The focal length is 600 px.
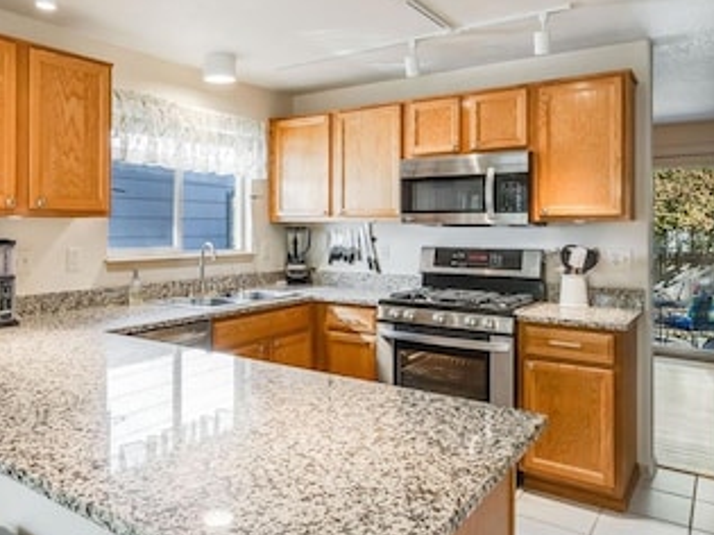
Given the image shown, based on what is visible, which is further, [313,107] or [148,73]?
[313,107]

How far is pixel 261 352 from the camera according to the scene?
350cm

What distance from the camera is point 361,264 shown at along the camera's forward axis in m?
4.49

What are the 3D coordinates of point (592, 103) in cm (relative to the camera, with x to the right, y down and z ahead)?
(124, -89, 334)

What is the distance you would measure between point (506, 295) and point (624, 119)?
1.19 metres

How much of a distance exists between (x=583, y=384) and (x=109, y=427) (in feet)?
8.07

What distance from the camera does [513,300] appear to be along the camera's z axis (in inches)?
143

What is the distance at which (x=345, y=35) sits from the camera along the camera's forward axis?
10.5 ft

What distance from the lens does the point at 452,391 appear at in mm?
3439

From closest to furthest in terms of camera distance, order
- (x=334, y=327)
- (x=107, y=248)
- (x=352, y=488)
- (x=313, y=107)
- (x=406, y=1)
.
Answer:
(x=352, y=488)
(x=406, y=1)
(x=107, y=248)
(x=334, y=327)
(x=313, y=107)

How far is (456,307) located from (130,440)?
2.47m

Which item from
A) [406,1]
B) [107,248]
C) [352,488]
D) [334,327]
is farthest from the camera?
[334,327]

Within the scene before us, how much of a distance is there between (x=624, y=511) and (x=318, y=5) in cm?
283

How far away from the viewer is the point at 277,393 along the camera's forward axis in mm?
1642

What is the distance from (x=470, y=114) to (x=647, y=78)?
0.94m

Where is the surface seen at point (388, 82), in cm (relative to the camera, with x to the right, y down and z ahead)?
(20, -133, 428)

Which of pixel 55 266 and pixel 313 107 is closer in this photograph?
pixel 55 266

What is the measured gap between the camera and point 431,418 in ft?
4.85

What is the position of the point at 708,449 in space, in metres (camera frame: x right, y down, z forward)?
(2.09, 1.08, 4.05)

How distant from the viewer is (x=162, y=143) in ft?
11.5

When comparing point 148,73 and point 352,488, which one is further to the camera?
point 148,73

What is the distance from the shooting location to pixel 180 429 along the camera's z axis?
1.34 m

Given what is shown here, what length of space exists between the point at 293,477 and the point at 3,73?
87.6 inches
